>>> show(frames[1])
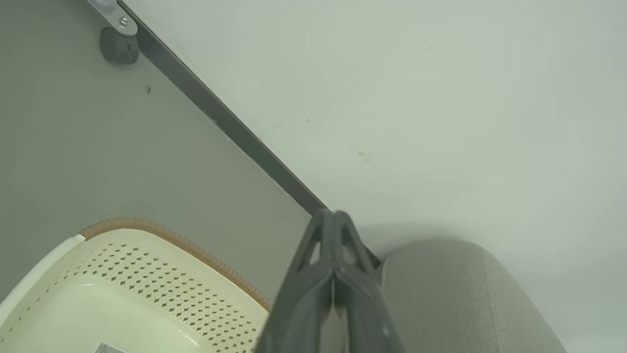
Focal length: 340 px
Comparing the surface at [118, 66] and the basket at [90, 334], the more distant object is the surface at [118, 66].
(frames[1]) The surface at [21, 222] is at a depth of 0.41 meters.
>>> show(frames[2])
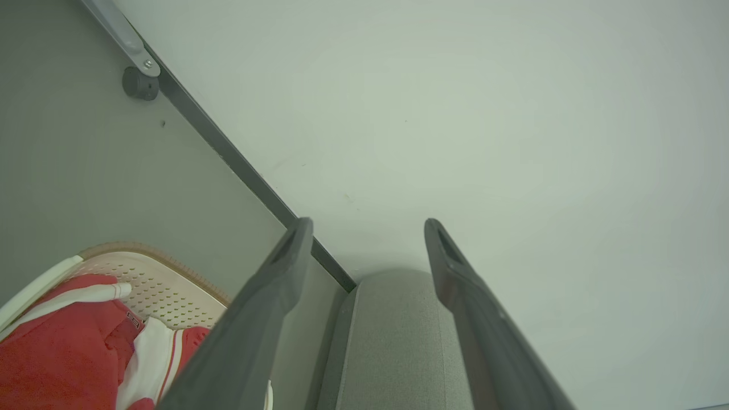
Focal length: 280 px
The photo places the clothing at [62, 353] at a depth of 0.27 meters.
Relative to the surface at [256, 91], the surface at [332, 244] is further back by 0.23 meters.
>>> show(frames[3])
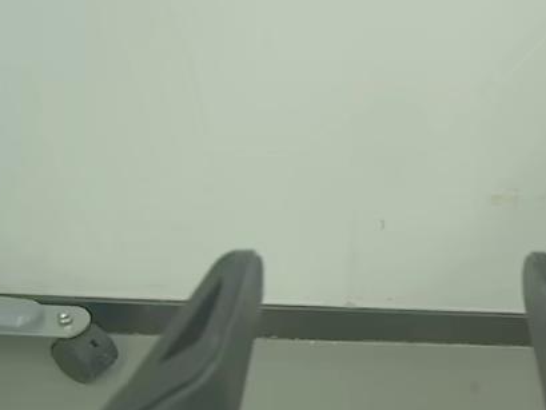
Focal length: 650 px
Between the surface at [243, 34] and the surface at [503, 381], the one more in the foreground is the surface at [243, 34].
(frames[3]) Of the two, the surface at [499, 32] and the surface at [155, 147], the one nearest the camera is the surface at [499, 32].
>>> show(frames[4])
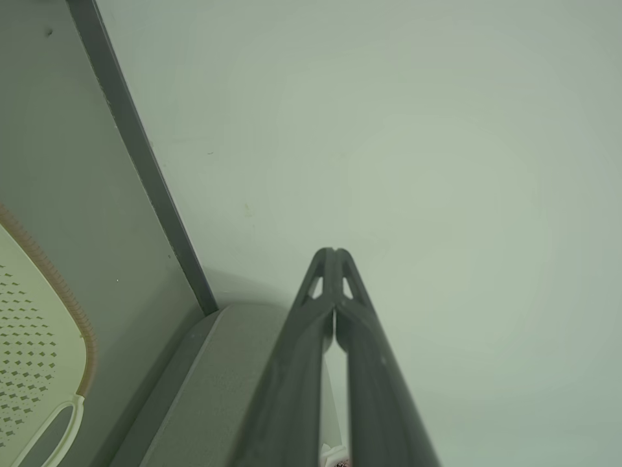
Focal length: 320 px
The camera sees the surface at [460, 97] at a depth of 0.50 meters.
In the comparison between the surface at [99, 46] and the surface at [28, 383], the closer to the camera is the surface at [28, 383].
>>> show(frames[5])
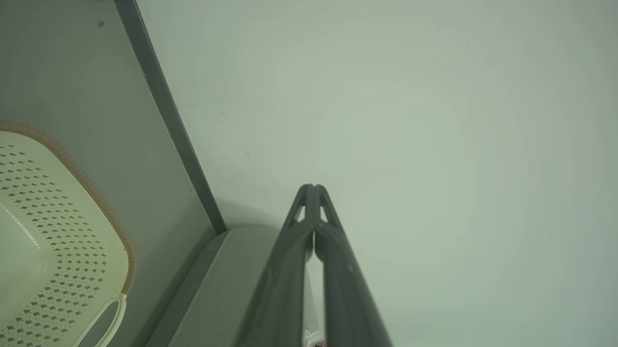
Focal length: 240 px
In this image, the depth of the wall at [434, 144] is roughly 0.54 meters.
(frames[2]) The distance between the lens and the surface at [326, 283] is 0.84 meters.
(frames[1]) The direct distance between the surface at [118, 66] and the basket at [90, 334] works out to 0.44 meters.
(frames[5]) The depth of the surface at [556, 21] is 0.38 meters.
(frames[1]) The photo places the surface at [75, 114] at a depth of 0.52 meters.
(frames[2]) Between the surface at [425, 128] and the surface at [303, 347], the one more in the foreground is the surface at [425, 128].
